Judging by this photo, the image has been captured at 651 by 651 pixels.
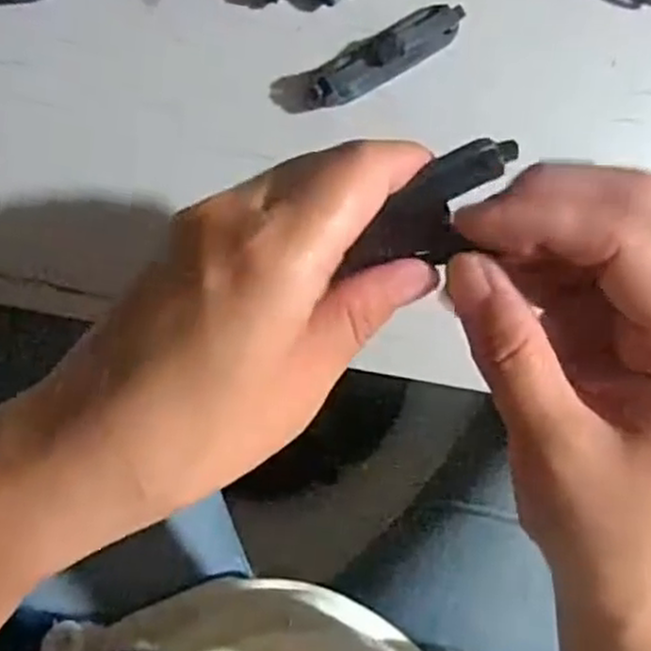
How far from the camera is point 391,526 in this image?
483 millimetres

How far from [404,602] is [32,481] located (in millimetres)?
331

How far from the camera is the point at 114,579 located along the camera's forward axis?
1.345 ft

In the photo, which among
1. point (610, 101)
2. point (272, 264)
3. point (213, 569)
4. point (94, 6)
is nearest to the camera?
point (272, 264)

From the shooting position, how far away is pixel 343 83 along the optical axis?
29.8cm

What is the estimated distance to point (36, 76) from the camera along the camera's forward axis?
306 mm

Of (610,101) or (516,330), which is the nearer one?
(516,330)

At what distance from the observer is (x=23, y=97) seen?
1.007 ft

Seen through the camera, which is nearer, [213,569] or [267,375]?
[267,375]

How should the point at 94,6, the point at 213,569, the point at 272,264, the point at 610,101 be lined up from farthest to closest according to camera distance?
1. the point at 213,569
2. the point at 610,101
3. the point at 94,6
4. the point at 272,264

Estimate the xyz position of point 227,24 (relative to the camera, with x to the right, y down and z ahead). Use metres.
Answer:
(-0.041, -0.126, 0.303)

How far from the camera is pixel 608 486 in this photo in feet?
0.632

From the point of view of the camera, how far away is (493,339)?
19.8 centimetres

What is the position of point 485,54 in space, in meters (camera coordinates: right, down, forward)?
(0.071, -0.120, 0.323)

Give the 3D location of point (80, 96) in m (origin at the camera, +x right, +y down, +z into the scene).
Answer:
(-0.104, -0.097, 0.310)

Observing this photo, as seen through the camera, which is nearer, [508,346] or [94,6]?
[508,346]

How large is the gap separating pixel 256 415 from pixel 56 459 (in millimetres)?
50

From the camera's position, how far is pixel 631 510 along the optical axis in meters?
0.195

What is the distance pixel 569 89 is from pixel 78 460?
26.1 cm

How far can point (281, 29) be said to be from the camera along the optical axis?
0.305 metres

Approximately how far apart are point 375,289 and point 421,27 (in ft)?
0.502

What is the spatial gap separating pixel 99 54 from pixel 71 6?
0.071ft

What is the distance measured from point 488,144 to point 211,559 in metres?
0.323
